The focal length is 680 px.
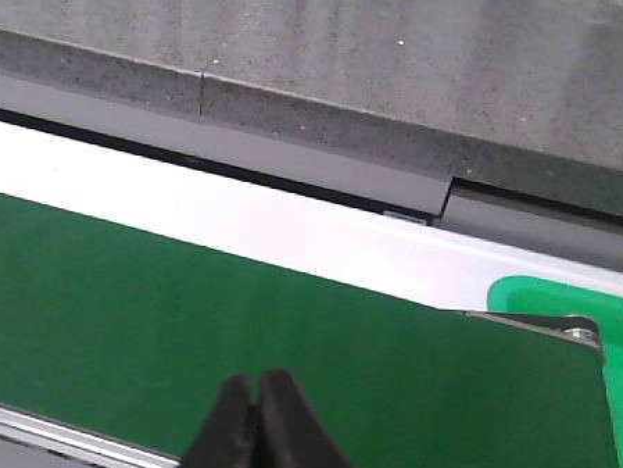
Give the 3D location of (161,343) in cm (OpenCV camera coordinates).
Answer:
(-7.9, 5.8, 35.6)

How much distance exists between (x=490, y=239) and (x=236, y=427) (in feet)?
1.76

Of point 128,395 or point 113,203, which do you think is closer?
point 128,395

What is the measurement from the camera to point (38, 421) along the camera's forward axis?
30.8 centimetres

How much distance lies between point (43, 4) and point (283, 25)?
0.22 metres

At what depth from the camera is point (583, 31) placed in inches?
30.64

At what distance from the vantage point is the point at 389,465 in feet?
1.05

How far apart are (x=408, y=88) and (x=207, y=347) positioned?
0.33 metres

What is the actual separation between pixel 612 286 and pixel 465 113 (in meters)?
0.18

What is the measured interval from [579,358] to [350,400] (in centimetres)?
14.1

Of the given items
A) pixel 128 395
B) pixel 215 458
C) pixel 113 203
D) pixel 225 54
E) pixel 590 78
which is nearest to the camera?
pixel 215 458

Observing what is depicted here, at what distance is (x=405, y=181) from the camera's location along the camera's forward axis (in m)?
0.59

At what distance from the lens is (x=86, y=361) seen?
33.8cm

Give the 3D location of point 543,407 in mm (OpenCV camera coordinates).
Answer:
(119, 90, 366)

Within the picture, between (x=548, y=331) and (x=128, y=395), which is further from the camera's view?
(x=548, y=331)

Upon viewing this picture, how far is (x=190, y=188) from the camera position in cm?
58.6

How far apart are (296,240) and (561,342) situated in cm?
22.0

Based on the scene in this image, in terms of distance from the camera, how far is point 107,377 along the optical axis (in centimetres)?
33.2

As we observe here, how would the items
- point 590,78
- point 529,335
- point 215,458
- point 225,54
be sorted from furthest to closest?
point 590,78, point 225,54, point 529,335, point 215,458

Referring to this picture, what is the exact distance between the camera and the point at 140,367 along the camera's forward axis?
1.119 ft

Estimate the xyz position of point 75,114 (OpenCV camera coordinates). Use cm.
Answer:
(-21.3, -10.8, 60.5)

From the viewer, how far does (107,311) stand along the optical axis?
367 mm

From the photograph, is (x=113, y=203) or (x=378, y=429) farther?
(x=113, y=203)
